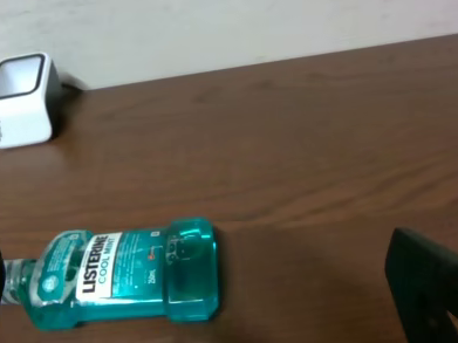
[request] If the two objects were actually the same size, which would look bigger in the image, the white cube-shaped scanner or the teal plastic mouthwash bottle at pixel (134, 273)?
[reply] The teal plastic mouthwash bottle
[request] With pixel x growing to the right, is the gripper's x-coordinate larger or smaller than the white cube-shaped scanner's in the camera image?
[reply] Larger
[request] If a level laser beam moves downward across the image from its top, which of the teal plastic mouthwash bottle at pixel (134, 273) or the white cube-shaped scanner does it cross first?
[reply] The white cube-shaped scanner
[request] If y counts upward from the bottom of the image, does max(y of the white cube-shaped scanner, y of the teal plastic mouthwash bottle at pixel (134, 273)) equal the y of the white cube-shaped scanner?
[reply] Yes
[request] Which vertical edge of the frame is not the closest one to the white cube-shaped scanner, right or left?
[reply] Right
